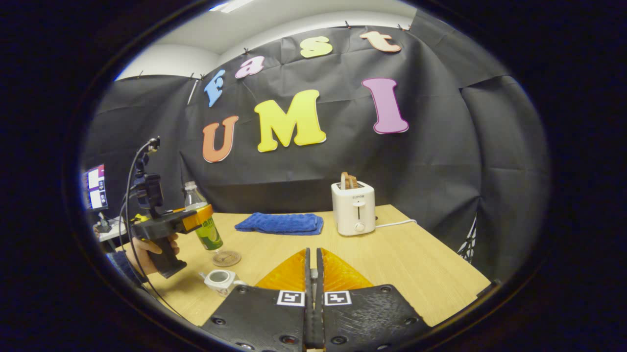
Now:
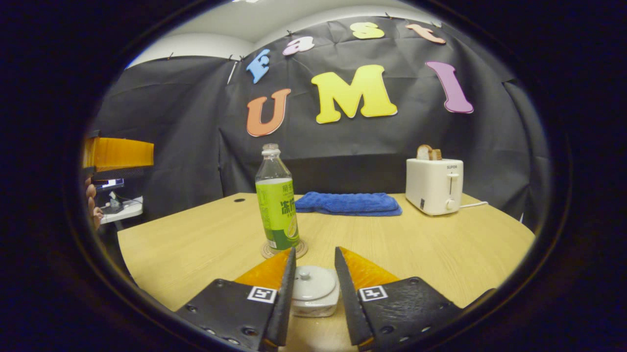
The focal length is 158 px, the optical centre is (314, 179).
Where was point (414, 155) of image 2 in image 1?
[339, 180]
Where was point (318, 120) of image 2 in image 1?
[259, 149]
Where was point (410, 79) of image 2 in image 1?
[343, 102]
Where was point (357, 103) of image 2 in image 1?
[291, 132]
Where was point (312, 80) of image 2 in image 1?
[255, 108]
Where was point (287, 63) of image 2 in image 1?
[238, 87]
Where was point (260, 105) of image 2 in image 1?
[213, 132]
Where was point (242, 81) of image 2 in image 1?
[200, 103]
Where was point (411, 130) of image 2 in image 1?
[338, 156]
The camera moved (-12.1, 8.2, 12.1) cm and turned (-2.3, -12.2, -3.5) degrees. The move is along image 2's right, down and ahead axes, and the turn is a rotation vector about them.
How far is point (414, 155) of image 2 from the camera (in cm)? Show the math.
In image 1: (339, 180)
Lens distortion: too large to triangulate
Depth by eye ≈ 49.3 cm
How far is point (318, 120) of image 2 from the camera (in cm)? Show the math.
In image 1: (259, 149)
Lens distortion: too large to triangulate
Depth by eye ≈ 65.5 cm
